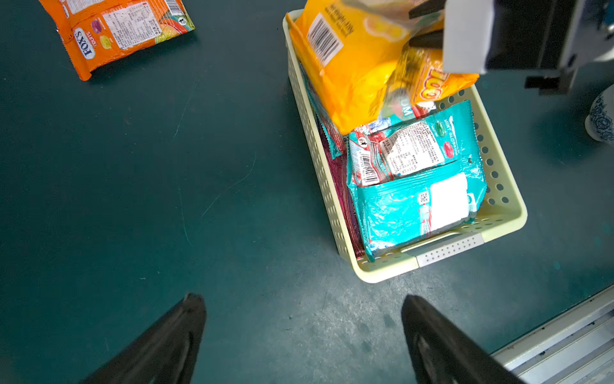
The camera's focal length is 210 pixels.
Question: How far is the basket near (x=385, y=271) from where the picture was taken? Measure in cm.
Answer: 20.6 cm

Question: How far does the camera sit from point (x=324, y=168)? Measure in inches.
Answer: 8.8 in

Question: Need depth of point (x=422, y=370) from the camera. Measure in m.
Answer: 0.080 m

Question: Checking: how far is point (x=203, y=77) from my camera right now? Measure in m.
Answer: 0.307 m

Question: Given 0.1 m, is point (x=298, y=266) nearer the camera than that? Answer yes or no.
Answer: no

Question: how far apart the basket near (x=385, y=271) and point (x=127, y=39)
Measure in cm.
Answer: 41.5 cm

